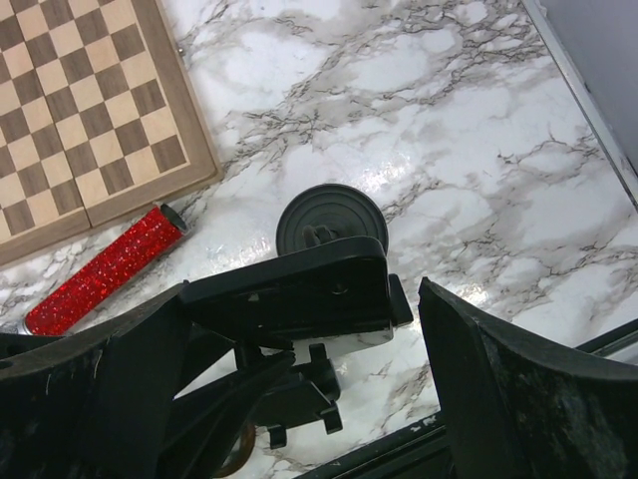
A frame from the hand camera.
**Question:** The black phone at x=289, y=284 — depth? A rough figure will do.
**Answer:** Roughly 131 mm.

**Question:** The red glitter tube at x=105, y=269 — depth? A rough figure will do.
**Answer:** Roughly 385 mm.

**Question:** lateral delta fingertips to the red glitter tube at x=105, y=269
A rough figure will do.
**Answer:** Approximately 207 mm to the left.

